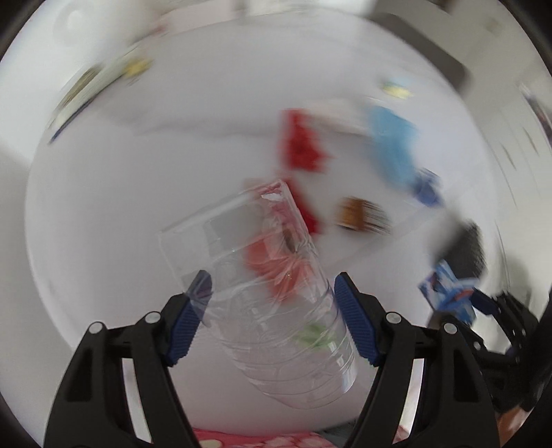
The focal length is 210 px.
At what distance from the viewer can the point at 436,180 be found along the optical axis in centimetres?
29.6

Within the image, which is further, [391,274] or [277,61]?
[277,61]

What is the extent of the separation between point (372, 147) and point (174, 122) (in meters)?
0.322

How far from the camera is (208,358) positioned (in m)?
0.217

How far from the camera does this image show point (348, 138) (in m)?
0.299

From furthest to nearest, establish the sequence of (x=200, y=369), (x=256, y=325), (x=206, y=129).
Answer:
1. (x=206, y=129)
2. (x=200, y=369)
3. (x=256, y=325)

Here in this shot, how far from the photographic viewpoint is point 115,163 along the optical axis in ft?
0.892

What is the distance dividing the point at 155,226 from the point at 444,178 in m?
0.493

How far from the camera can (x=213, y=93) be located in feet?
1.020

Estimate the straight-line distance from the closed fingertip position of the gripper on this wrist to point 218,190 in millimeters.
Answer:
173

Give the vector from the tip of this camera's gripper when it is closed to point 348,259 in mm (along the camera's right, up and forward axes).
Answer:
(97, -9, 125)

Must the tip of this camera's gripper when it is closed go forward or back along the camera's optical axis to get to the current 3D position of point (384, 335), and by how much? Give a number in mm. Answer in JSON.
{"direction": "back", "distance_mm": 64}

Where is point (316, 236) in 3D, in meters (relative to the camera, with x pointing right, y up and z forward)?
(0.055, -0.014, 0.260)

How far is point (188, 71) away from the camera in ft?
1.077

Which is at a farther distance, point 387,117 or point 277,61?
point 277,61

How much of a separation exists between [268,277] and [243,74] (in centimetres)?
37.7

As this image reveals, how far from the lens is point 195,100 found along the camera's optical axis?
1.003 feet

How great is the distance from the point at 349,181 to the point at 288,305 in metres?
0.215

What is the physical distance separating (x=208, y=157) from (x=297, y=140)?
0.126 m

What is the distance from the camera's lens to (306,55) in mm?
356

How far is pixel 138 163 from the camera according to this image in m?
0.273

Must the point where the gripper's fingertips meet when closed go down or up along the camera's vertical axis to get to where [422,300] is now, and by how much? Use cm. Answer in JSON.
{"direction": "down", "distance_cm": 7.9}

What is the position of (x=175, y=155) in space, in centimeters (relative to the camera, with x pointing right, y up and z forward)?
(-14.1, 10.1, 27.8)

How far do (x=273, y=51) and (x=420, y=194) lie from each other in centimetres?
41.3

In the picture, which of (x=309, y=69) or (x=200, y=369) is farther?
(x=309, y=69)

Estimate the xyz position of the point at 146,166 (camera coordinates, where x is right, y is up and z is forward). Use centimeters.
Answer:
(-18.9, 8.7, 27.2)

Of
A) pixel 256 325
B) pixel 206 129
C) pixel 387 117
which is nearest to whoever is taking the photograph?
pixel 256 325
